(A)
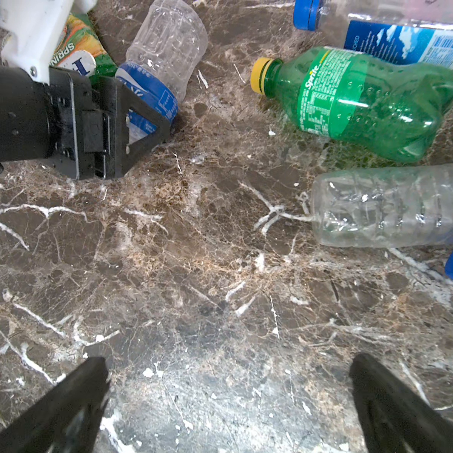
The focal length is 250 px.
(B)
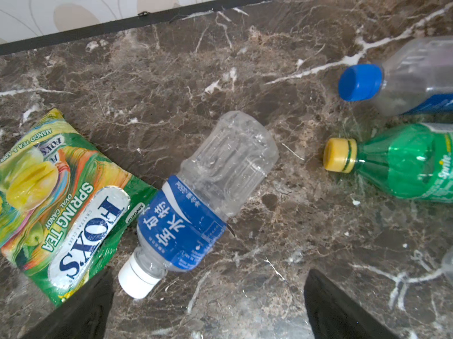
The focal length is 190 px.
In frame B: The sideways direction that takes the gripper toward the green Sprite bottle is right.
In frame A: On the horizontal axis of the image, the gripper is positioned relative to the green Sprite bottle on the left.
